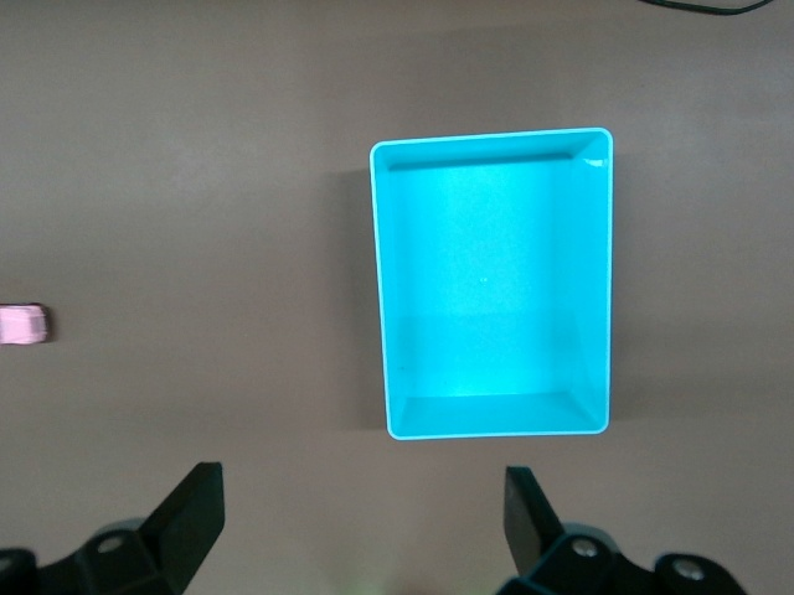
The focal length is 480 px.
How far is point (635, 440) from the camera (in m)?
0.633
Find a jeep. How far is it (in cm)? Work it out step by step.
Position in the image: (25, 326)
Endpoints: (26, 304), (26, 345)
Span in pixels = 345 − 304 = 41 px
Real span ≈ 5.6 cm
Depth = focal length × real span ÷ span in pixels = 480 × 5.6 ÷ 41 = 65.6 cm
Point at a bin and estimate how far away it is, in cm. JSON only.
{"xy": [493, 285], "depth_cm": 61.1}
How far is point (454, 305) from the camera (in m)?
0.618
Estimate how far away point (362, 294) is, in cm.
62.2
